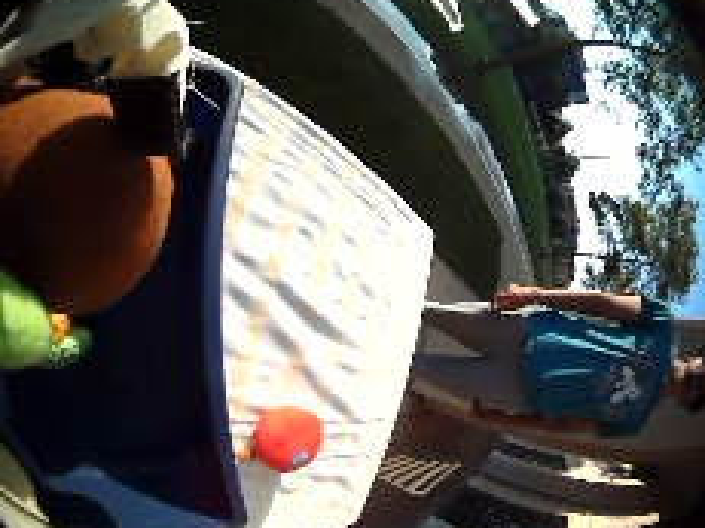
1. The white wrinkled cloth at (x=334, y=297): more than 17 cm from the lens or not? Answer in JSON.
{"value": true}
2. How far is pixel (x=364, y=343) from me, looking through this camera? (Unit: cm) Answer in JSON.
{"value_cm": 35.9}
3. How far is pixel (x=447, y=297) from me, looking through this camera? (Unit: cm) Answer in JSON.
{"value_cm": 216.7}
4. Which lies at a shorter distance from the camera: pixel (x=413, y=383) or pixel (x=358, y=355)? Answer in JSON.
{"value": "pixel (x=358, y=355)"}
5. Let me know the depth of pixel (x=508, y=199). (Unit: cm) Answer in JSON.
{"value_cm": 416.6}
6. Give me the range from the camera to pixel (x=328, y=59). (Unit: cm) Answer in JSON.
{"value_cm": 123.7}
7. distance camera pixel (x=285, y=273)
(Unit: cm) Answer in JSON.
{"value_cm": 26.7}
